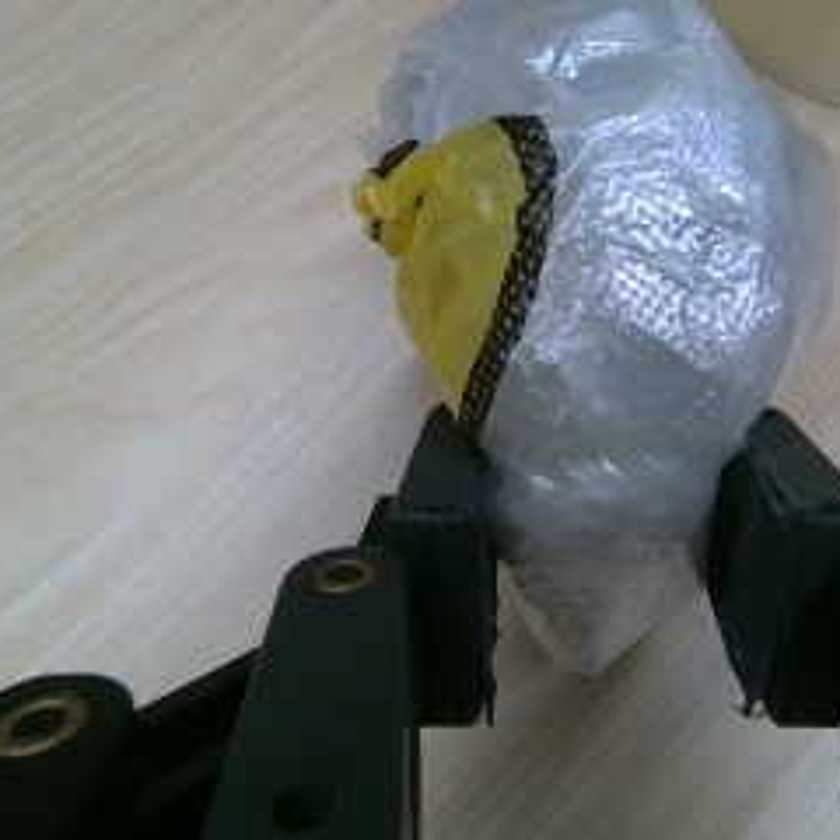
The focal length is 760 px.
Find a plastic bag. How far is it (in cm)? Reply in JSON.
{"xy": [596, 204], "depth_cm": 8.0}
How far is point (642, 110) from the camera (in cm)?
8.2
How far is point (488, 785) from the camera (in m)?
0.110
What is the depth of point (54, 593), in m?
0.121
